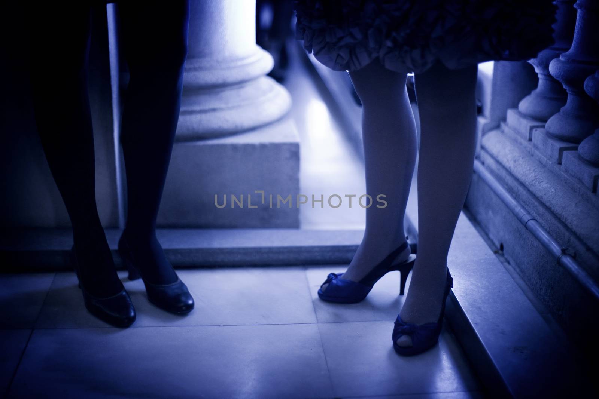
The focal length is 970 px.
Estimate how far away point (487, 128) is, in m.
2.227
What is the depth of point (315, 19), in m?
1.638
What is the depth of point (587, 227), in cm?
174.1
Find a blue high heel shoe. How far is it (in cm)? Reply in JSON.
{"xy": [367, 283], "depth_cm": 189.3}
